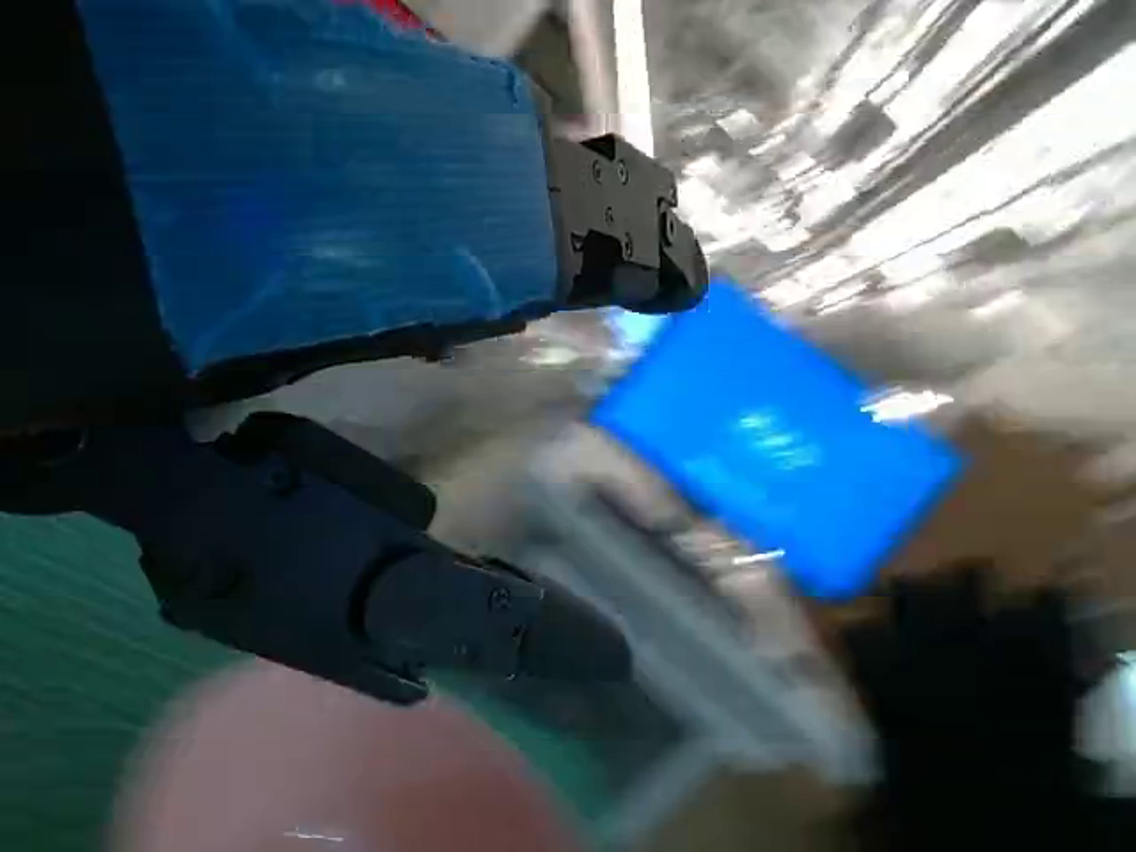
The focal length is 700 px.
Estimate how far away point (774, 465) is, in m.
1.231
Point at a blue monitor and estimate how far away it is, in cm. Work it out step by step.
Location: (755, 425)
Edge pixels: (653, 340), (900, 537)
Apparent size = √((900 − 653)² + (537 − 340)²) = 316 px
Real size ≈ 55.3 cm
Distance = focal length × real size ÷ apparent size = 700 × 55.3 ÷ 316 = 122.5 cm
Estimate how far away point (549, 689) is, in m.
1.397
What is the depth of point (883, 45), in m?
3.427
